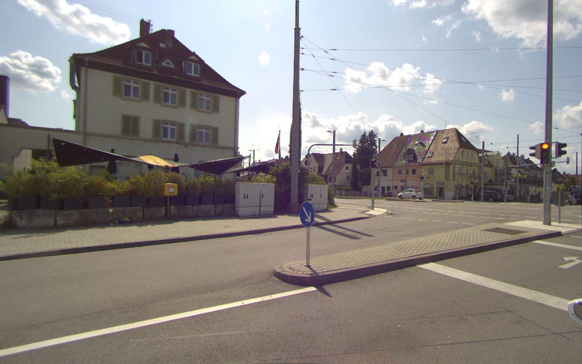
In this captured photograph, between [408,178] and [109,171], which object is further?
[408,178]

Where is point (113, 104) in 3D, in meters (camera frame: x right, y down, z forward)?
(-14.59, -6.19, 24.22)

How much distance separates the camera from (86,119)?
76.3 ft

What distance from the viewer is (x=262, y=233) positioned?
9.53 metres

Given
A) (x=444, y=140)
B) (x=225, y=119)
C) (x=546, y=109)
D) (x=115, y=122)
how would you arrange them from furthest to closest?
(x=444, y=140) > (x=225, y=119) > (x=115, y=122) > (x=546, y=109)

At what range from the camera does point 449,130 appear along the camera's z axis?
55931 millimetres

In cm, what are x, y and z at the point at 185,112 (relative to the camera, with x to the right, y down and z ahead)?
(-982, -625, 2733)

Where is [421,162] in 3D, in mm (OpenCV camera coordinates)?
(23790, -3939, 55268)

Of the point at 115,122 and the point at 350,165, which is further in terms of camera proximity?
the point at 350,165

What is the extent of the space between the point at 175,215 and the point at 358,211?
30.5 ft

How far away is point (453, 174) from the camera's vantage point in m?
51.9

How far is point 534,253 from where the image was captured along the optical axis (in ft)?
21.4

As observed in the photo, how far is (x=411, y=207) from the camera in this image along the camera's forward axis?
19.7 m

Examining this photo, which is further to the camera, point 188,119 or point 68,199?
point 188,119

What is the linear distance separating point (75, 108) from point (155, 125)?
24.7 feet

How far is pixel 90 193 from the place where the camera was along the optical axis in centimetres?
1063

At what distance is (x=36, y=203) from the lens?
9938 millimetres

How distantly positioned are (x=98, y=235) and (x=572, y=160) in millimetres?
100757

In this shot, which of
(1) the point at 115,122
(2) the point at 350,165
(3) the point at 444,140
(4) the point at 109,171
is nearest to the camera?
(4) the point at 109,171

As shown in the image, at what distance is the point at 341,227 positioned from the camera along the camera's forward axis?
1082 cm

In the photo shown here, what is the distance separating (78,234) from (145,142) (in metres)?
19.1

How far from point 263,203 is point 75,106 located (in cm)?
2248

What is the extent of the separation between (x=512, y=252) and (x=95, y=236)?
10.2 meters
